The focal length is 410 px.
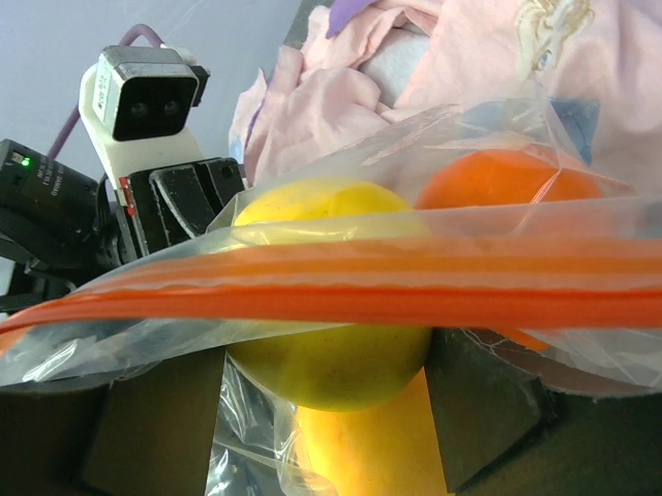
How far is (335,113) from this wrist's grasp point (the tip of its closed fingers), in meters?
0.229

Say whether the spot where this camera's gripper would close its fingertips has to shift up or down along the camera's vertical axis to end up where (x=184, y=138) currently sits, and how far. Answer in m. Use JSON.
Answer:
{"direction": "up", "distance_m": 0.081}

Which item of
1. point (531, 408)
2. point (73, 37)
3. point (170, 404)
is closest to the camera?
point (531, 408)

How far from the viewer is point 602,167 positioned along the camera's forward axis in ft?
0.653

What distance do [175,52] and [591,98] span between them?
0.209m

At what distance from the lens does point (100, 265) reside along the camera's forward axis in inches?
10.67

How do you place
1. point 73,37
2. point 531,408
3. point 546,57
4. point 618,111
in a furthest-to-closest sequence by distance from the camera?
1. point 73,37
2. point 546,57
3. point 618,111
4. point 531,408

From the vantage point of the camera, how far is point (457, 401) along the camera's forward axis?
0.334ft

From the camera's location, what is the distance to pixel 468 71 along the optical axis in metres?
0.284

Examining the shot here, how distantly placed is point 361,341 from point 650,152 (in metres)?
0.170

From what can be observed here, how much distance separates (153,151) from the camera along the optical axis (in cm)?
22.1

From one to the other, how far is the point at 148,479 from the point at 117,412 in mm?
23

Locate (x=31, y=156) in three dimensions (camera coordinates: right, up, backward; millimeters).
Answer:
(-177, 55, -236)

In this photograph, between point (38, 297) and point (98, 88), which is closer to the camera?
point (98, 88)

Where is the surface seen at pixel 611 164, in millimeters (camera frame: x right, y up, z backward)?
(138, 41, -196)

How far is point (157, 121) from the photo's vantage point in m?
0.215

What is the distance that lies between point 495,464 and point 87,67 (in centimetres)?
66.1

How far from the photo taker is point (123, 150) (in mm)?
210

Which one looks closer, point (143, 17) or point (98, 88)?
point (98, 88)

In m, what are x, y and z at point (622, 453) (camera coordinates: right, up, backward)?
(0.036, -0.025, -0.049)

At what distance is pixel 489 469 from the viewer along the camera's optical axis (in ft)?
0.268

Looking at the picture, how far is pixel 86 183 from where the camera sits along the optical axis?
258mm

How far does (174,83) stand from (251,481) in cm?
24.2

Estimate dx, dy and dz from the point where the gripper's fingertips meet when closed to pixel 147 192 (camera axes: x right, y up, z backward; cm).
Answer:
(-9.2, 4.6, -5.6)

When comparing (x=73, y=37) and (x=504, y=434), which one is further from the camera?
(x=73, y=37)

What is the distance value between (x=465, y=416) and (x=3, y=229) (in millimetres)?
259

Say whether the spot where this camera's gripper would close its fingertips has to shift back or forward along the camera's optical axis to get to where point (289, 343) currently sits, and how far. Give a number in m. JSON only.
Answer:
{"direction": "back", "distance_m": 0.040}
